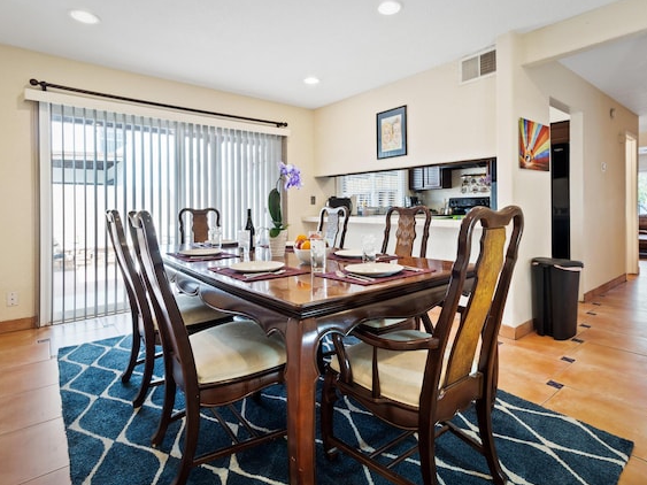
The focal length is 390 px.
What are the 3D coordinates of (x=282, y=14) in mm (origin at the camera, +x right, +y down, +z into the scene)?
(-298, -1645, 2785)

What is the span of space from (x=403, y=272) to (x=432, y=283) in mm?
133

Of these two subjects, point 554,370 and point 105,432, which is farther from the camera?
point 554,370

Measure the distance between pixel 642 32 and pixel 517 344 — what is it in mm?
2336

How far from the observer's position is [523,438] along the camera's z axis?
5.80 ft

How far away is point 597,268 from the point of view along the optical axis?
460 centimetres

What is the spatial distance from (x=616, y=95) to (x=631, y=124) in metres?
1.12

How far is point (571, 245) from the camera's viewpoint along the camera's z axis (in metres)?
4.31

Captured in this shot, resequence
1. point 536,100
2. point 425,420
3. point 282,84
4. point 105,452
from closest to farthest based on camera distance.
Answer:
1. point 425,420
2. point 105,452
3. point 536,100
4. point 282,84

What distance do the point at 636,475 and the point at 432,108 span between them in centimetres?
329

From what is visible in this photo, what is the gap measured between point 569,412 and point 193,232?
3020mm

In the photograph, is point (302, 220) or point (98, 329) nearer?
point (98, 329)

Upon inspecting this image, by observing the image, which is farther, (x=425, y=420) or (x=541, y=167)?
(x=541, y=167)

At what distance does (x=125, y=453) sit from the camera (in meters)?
1.66

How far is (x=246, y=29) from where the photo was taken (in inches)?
118

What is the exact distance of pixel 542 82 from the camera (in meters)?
3.48

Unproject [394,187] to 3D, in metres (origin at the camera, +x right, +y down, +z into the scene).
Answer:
(0.95, -0.73, 5.16)

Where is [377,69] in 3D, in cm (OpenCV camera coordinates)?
(54, -175, 390)

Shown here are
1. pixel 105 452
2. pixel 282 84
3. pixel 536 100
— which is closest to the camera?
pixel 105 452

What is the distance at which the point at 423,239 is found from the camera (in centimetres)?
266

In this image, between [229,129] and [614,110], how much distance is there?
4.89 m

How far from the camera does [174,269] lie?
6.97 feet

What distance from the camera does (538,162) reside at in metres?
3.36
